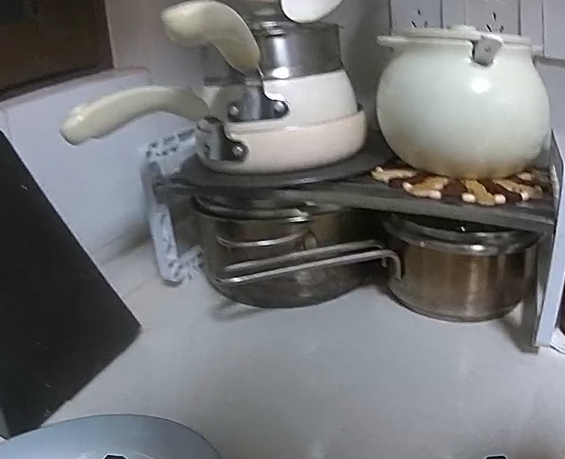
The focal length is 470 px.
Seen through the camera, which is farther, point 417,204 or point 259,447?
point 417,204

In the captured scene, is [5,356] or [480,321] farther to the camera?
[480,321]

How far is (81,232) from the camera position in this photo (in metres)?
0.483

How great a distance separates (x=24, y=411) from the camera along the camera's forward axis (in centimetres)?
31.8

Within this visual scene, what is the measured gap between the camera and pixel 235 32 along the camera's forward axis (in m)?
0.318

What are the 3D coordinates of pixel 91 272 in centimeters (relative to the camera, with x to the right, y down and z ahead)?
(-16.2, 3.1, 37.8)

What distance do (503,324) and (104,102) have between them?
388 millimetres

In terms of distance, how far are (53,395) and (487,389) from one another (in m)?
0.355

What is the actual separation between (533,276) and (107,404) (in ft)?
1.357

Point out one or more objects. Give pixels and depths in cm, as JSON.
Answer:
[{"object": "white kettle", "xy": [460, 109], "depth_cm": 34.8}, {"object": "black knife block", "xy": [4, 282], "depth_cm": 30.1}, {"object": "pale blue plate", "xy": [173, 450], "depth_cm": 27.8}]

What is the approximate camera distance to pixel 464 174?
0.377 m

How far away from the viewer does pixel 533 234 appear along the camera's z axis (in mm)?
372

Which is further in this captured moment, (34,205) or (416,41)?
(416,41)

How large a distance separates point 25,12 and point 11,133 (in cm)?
16.7

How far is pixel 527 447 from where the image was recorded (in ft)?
0.871

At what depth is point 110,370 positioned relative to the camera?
397mm

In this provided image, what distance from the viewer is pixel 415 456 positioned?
27.5 cm

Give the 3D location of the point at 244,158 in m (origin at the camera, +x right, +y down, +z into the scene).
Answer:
(-0.034, -0.064, 0.420)
